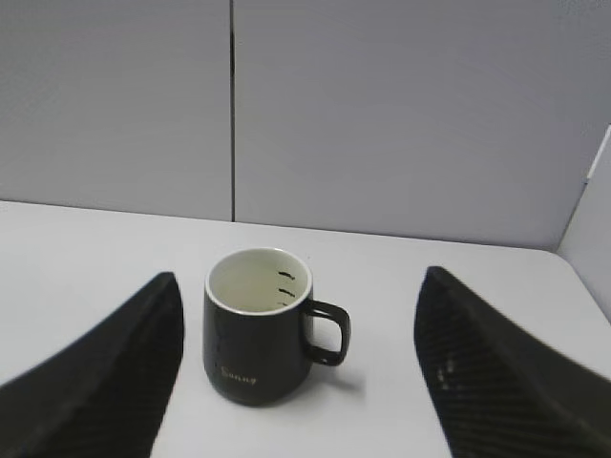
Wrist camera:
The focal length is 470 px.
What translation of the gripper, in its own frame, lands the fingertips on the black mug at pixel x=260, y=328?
left: 2.7 cm, down: 13.1 cm and forward: 15.8 cm
